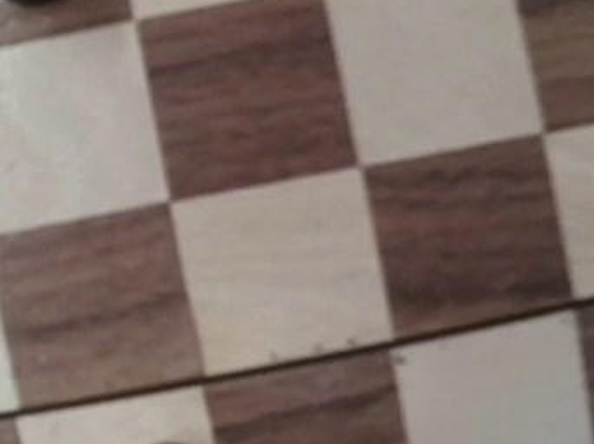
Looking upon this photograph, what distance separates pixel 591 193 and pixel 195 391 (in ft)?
0.234

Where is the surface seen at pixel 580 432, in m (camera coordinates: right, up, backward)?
(0.047, -0.035, -0.144)

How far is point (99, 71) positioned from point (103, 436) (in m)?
0.058

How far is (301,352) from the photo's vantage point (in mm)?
140

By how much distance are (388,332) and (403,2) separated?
0.173 ft

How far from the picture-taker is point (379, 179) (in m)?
0.140

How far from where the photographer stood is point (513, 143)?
141 millimetres

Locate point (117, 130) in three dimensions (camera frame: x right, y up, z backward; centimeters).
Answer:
(-2.8, 1.4, -13.7)

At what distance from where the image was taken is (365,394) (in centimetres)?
14.1

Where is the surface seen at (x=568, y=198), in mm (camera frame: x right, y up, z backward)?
(44, 4, -142)

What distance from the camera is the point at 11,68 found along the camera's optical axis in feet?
0.445

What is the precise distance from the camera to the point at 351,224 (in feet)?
0.459

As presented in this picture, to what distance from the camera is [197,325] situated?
138 mm

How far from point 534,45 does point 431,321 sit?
0.048 m

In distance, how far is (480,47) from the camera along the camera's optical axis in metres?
0.141

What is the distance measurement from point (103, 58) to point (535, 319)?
81mm

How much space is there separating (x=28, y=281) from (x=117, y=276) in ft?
0.047

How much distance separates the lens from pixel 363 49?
5.50 inches
